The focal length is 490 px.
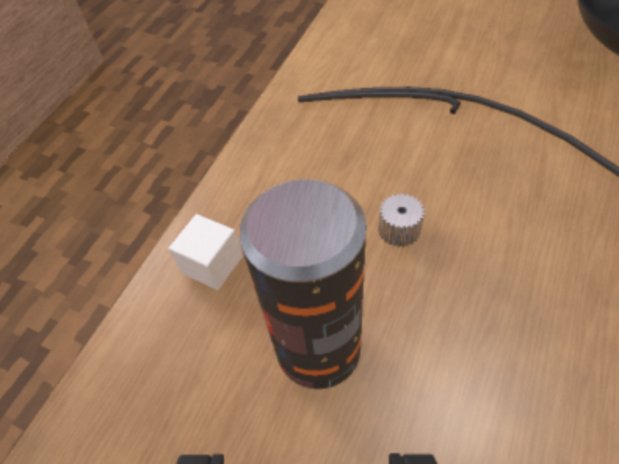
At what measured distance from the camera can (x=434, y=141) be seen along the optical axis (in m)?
0.411

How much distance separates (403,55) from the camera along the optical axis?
1.586 feet

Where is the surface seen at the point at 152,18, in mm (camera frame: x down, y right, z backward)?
(-844, -621, -1946)

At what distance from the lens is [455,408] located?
0.281m

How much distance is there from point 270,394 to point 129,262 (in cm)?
104.8

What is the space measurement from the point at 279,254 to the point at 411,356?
15.0 centimetres

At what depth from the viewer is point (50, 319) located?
45.54 inches

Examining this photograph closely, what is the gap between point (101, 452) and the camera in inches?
10.94

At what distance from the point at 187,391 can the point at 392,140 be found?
0.257 meters

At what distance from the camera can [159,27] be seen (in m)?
1.901

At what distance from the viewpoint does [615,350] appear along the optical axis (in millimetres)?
296

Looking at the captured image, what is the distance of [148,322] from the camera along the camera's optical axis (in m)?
0.328

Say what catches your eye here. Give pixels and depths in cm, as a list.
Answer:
- gear (400, 220): 33.6 cm
- can (309, 276): 18.8 cm
- cube (206, 251): 32.0 cm

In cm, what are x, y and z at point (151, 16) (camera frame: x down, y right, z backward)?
(-85.3, -63.0, -195.4)

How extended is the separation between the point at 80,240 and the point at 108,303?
0.767 feet
